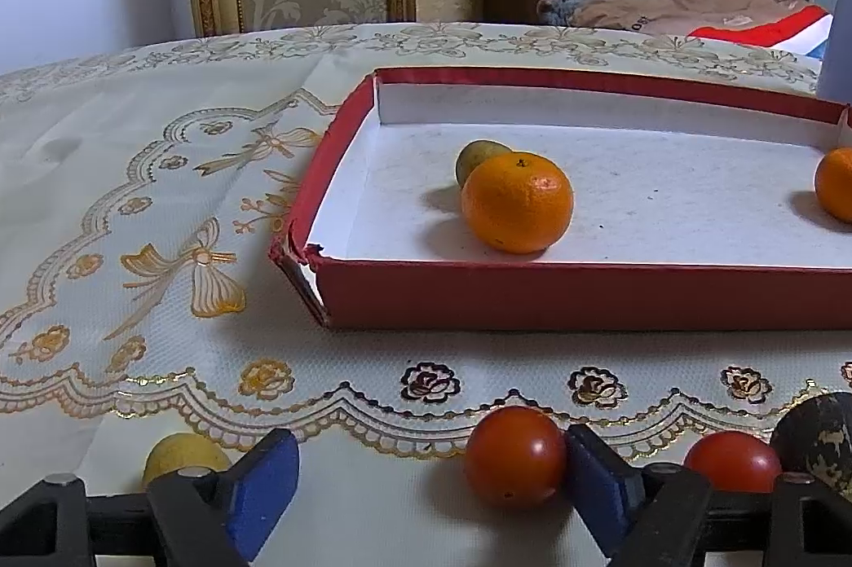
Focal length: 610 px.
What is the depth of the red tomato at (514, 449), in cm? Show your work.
Actual span ≈ 2.6 cm
Edge pixels: (514, 406), (514, 507)
Span in the image = 507 − 406 = 101 px
Depth = focal length × actual span / span in the image = 610 × 2.6 / 101 = 15.7 cm
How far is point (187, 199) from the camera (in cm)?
29.8
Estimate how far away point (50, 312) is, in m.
0.22
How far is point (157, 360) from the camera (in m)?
0.20
